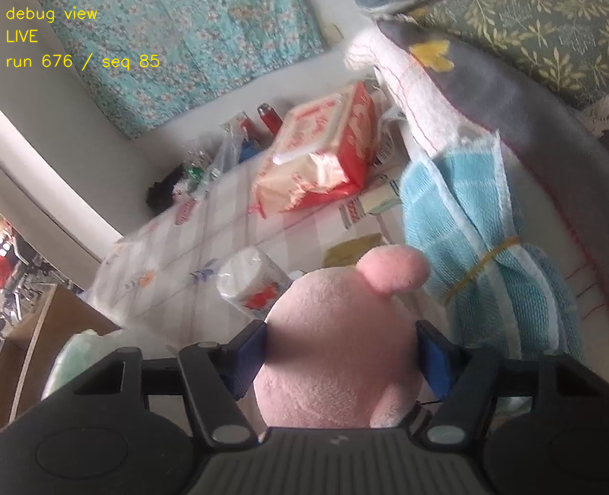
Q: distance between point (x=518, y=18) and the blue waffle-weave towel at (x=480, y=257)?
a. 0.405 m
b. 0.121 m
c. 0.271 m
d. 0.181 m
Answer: c.
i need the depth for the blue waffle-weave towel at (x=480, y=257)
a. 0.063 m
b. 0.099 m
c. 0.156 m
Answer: c.
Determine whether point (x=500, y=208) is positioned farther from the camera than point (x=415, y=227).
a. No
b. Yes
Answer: a.
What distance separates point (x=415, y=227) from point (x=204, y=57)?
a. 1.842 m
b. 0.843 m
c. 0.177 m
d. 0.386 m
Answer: a.
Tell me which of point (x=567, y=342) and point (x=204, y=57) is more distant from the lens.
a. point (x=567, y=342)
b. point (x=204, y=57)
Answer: b.
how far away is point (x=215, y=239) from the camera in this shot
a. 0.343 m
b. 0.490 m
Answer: b.
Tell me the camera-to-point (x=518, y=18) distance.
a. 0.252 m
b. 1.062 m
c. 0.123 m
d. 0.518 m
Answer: a.
